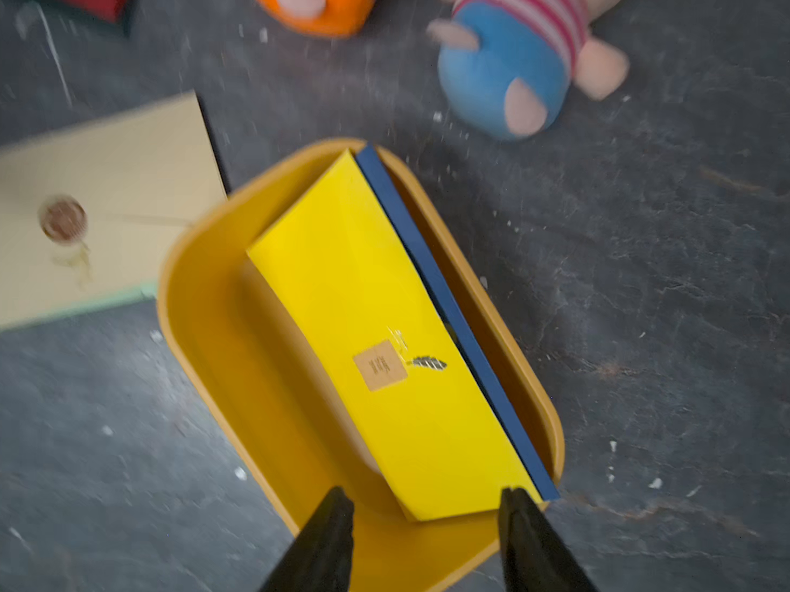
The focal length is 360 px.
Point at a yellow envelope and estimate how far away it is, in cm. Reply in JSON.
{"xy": [381, 329], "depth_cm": 22.0}
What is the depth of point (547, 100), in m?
0.212
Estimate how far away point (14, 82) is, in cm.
24.5
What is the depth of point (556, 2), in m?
0.201
